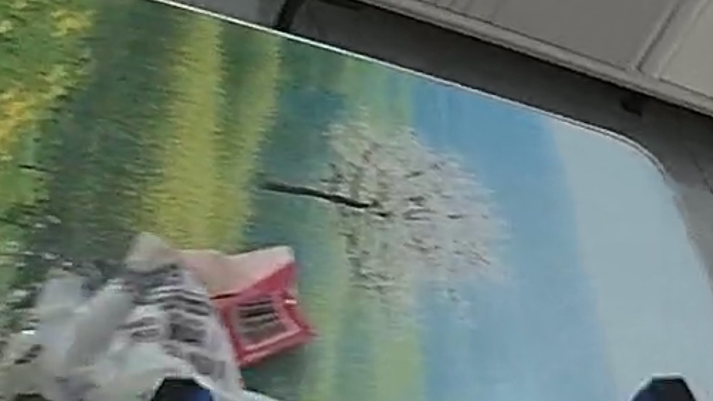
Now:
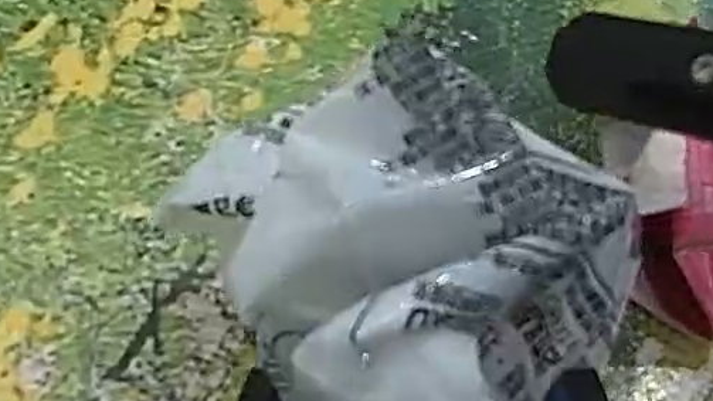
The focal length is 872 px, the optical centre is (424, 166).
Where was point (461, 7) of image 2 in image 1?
[53, 198]
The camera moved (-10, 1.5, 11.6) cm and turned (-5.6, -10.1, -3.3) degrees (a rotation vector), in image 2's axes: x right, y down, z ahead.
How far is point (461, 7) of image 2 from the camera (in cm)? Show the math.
Match in image 1: (53, 198)
Lens distortion: too large to triangulate
Depth by eye ≈ 23.3 cm
